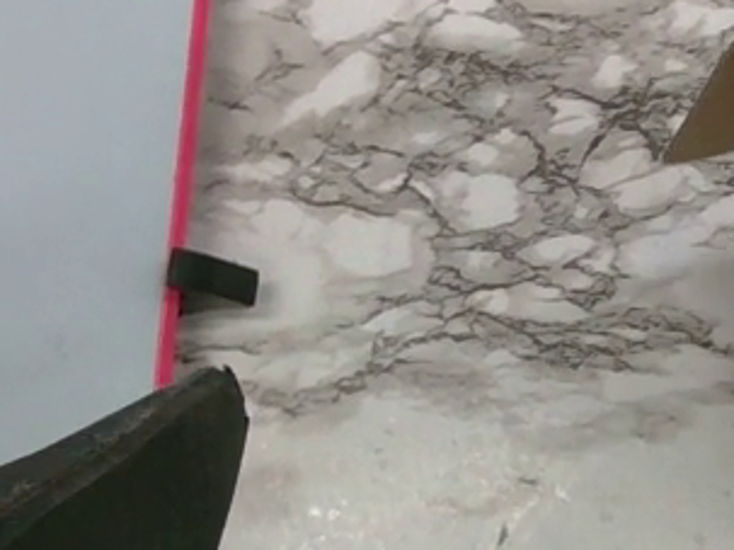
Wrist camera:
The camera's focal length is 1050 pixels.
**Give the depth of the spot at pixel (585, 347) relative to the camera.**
I'd say 14.0 inches.

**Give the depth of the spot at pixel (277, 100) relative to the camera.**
I'd say 15.9 inches.

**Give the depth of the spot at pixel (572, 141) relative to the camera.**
I'd say 14.9 inches.

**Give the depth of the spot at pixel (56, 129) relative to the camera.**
I'd say 13.8 inches.

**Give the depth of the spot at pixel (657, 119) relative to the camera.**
I'd say 14.7 inches.

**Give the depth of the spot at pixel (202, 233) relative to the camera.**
I'd say 15.6 inches.

